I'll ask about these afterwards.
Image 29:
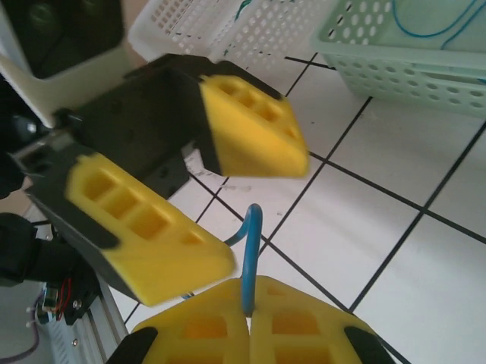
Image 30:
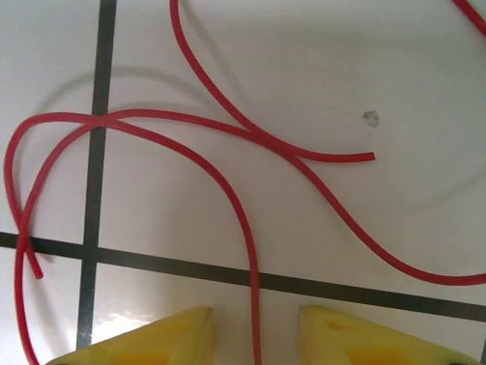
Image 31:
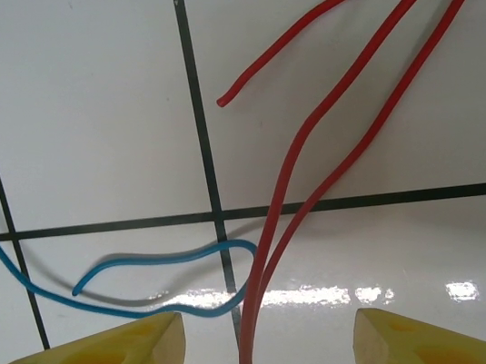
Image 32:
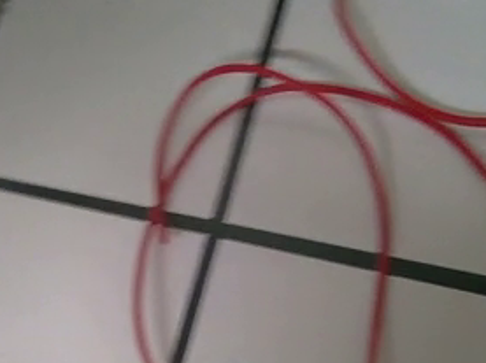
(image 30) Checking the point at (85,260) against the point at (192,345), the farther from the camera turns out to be the point at (85,260).
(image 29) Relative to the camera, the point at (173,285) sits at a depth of 3.8 inches.
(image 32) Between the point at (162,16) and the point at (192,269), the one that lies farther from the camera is the point at (162,16).
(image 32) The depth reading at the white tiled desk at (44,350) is 6.9 inches.
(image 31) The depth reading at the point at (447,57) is 4.2 inches.
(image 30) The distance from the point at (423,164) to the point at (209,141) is 1.9 inches.
